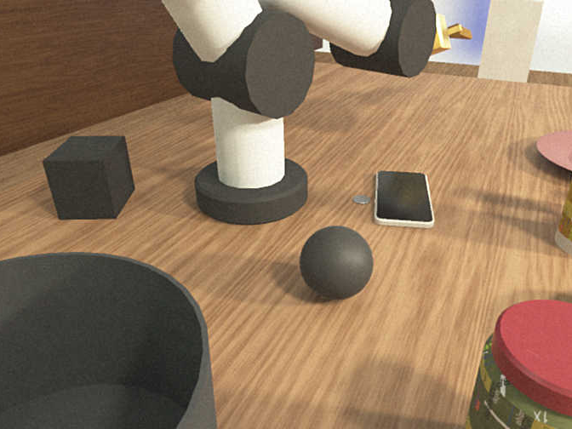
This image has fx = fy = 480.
does the jar at (558,371) exceed 0.1 metres in distance from the camera
Answer:
Yes.
does the phone at (403,200) exceed 1 metre in distance from the camera
Answer:
No.
does the ball at (336,262) exceed 0.3 metres in distance from the camera
Answer:
Yes.
